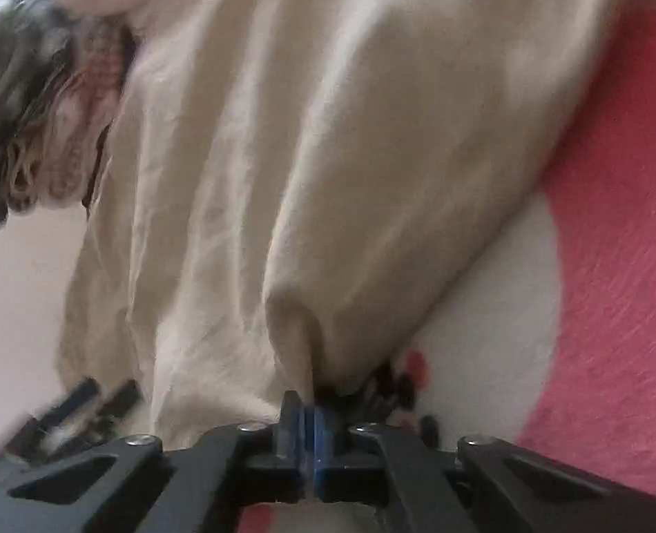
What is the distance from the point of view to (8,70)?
377 mm

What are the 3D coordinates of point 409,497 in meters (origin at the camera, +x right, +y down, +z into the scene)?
(0.012, 0.034, 0.070)

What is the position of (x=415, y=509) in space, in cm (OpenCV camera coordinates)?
(1.3, 3.4, 6.7)

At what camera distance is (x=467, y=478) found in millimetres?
80

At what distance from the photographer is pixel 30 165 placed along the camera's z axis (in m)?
0.448

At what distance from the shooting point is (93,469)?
7.6 centimetres

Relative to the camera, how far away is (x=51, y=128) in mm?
419

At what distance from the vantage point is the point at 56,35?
1.275 ft

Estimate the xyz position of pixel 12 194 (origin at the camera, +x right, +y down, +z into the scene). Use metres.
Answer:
(-0.329, -0.078, 0.465)

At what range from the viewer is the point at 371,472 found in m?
0.089

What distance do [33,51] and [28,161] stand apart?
0.113 metres

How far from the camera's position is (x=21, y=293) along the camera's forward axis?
116.7cm

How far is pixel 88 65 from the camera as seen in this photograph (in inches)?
16.16
